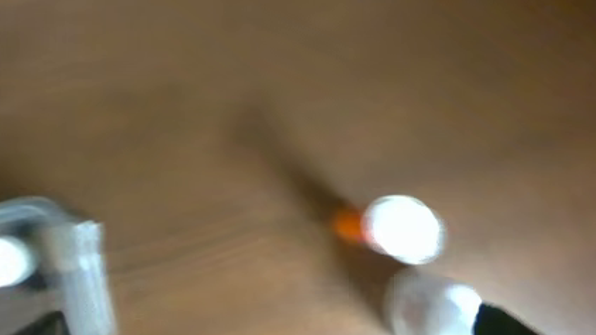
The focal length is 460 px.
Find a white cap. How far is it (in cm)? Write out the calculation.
Pixel: (401, 225)
Edge pixels: (391, 255), (416, 199)
Apparent size = sqrt((416 - 391)**2 + (255 - 199)**2) = 61 px
Physical size ~ 3.5 cm
Distance from the camera = focal length * physical size / apparent size = 460 * 3.5 / 61 = 26.4 cm
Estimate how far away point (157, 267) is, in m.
0.388
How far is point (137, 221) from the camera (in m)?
0.392
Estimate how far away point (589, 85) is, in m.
0.417
